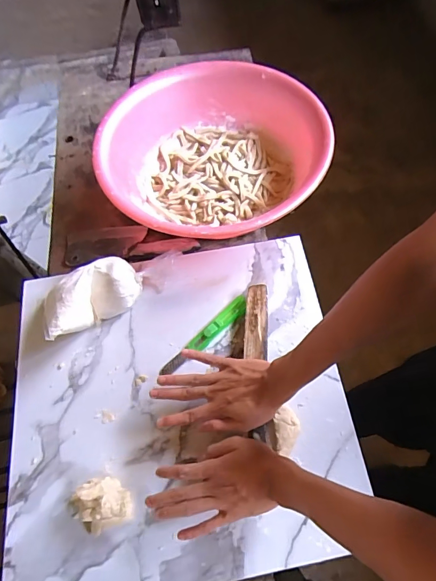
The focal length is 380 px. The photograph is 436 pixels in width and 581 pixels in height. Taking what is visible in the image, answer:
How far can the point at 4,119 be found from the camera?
2203 mm

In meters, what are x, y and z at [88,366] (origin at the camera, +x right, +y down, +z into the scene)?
(-0.203, 0.121, 0.631)

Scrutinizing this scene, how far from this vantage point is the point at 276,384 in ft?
1.604

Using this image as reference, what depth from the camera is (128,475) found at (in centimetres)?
54.5

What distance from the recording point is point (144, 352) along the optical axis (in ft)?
2.072

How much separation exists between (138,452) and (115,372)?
0.419ft

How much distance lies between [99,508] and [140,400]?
150 mm

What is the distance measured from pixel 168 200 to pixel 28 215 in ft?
4.552

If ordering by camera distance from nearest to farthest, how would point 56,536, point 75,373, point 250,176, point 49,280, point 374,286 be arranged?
1. point 374,286
2. point 56,536
3. point 75,373
4. point 49,280
5. point 250,176

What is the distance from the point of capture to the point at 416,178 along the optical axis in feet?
5.948

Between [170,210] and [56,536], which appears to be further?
[170,210]

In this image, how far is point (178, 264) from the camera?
702 millimetres

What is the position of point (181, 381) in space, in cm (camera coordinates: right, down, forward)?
(-4.9, 13.0, 55.0)

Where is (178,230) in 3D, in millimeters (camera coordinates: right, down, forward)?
(-59, -95, 614)

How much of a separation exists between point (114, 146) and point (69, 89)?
1.176ft

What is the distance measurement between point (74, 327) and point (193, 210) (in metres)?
0.307

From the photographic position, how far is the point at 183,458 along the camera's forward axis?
54.9 centimetres

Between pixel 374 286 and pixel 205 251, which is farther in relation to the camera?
pixel 205 251

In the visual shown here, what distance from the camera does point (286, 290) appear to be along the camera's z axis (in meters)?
0.655

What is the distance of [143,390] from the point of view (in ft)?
1.969

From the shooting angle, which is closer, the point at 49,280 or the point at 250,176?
the point at 49,280

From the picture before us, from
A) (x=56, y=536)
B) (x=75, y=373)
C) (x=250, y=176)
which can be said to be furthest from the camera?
(x=250, y=176)

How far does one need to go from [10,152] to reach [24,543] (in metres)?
2.074
